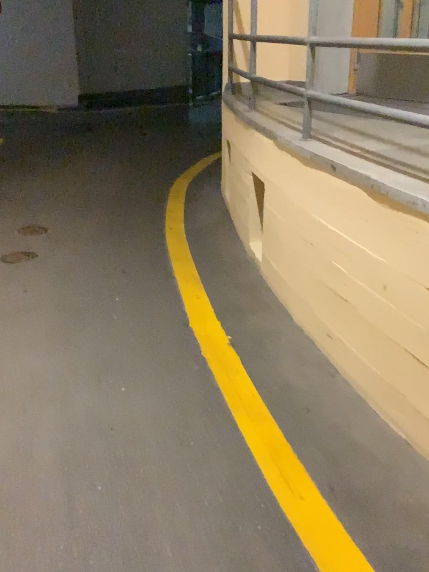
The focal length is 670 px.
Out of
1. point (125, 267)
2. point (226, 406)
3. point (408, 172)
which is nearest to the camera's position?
point (408, 172)

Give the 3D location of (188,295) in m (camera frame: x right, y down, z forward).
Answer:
(-0.14, 0.05, 3.56)

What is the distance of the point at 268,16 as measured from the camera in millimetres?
4386

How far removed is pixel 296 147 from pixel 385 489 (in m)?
1.80

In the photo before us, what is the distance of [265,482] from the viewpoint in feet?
7.67

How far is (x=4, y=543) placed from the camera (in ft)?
6.72

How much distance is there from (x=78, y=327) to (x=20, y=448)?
1081 millimetres

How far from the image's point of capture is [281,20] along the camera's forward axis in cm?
428

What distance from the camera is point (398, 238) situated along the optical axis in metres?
2.48

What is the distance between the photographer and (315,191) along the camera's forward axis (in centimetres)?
321

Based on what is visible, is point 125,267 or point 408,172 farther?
point 125,267

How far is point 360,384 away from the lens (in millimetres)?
2853

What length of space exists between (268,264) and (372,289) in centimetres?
144

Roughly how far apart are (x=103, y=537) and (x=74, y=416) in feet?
2.41

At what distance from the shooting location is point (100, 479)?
2353 millimetres

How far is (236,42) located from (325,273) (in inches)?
88.2

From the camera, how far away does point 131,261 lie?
451cm

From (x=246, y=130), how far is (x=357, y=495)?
2885 mm

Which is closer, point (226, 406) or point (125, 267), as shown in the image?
point (226, 406)

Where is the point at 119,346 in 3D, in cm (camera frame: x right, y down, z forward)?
(-47, 30, 333)

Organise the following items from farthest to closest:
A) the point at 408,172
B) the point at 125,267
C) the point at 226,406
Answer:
the point at 125,267 → the point at 226,406 → the point at 408,172

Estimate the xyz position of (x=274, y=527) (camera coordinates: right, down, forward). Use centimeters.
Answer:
(19, 76, 212)
